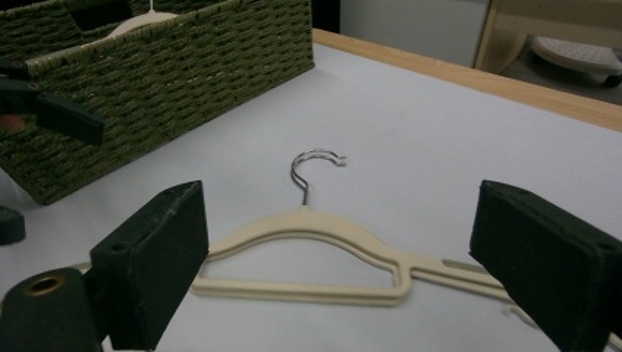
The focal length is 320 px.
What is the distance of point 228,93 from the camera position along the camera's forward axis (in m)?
0.390

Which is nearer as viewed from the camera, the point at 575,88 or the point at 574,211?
the point at 574,211

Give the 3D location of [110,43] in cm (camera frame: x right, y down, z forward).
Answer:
(-18.0, -11.9, 28.5)

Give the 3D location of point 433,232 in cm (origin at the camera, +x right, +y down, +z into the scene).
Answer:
(9.4, 4.4, 24.4)

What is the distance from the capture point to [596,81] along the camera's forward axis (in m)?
1.461

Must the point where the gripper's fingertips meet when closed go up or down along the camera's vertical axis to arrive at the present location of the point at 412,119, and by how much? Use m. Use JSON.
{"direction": "up", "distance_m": 0.069}

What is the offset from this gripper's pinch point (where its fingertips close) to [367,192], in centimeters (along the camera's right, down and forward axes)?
(4.1, 0.9, 16.9)

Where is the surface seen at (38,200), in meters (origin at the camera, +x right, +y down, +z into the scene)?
(-0.257, 0.023, 0.299)

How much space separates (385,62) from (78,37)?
18.10 inches

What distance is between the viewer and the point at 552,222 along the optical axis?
2.80 inches

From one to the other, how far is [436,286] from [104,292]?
7.93 inches

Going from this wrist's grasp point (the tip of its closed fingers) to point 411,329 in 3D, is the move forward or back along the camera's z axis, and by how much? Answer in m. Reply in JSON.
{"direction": "forward", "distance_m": 0.081}

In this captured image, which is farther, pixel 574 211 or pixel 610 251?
pixel 574 211

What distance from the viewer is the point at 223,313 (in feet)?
0.697

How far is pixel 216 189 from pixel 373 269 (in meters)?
0.162

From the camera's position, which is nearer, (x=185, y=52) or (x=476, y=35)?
(x=185, y=52)

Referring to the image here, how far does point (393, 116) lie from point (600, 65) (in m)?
1.613

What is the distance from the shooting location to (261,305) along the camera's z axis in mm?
213

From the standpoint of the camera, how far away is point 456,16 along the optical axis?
4.242 ft

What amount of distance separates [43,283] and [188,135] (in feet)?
1.091

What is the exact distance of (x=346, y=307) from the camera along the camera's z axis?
207 mm

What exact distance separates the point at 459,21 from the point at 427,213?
1337 millimetres

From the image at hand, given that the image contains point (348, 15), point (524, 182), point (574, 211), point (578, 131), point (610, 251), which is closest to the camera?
point (610, 251)

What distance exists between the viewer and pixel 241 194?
0.294 metres

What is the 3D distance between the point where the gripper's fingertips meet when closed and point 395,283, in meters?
0.133

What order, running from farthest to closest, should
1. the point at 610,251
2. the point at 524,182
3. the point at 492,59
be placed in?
1. the point at 492,59
2. the point at 524,182
3. the point at 610,251

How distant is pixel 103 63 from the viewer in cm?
28.8
